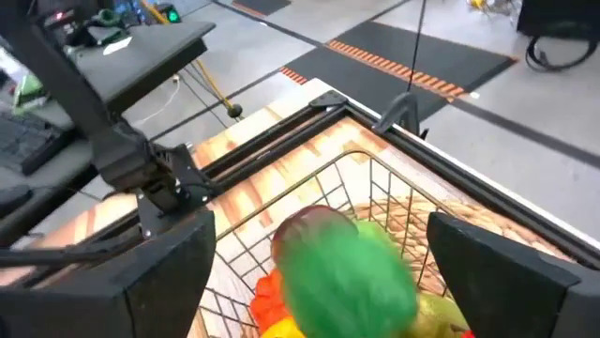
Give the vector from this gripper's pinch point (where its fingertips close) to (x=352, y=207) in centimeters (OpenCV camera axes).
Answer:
(6.9, 3.2, 32.6)

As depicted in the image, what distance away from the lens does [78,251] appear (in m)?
0.474

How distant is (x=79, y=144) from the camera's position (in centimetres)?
70.9

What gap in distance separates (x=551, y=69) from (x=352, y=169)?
191.8 cm

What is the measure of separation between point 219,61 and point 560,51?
2792mm

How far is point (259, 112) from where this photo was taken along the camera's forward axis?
27.49 inches

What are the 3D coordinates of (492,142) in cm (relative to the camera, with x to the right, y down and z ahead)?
(96.3, -14.7, 148.4)

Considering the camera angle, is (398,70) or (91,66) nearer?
(91,66)

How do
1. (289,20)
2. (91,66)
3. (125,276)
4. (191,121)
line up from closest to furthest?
1. (125,276)
2. (91,66)
3. (191,121)
4. (289,20)

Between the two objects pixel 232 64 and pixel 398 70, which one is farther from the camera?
pixel 232 64

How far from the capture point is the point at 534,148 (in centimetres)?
138.9

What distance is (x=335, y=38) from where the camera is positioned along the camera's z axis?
2828mm

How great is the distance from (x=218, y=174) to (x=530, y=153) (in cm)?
146.5

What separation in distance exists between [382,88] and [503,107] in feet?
2.376

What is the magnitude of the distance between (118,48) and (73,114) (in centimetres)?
65.3

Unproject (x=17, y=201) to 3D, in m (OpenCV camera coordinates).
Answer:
(-0.547, 0.057, 0.587)

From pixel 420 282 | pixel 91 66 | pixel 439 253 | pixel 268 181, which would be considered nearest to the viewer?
pixel 439 253

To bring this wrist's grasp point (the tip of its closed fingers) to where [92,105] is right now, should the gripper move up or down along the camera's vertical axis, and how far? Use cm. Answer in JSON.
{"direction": "up", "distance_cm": 10.4}

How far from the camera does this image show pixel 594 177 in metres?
1.216

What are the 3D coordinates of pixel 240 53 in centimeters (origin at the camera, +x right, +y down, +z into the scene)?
(-59.6, -123.2, 316.1)

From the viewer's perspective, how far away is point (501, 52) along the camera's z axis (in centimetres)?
198.5

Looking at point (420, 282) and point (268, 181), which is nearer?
point (420, 282)

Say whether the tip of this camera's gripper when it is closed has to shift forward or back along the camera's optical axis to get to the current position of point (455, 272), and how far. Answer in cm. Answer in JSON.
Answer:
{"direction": "back", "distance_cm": 1.8}

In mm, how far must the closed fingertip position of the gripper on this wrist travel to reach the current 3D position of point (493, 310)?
54

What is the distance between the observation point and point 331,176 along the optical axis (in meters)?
0.499

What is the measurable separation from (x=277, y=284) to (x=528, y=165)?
4.814ft

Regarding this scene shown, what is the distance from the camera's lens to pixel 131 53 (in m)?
0.831
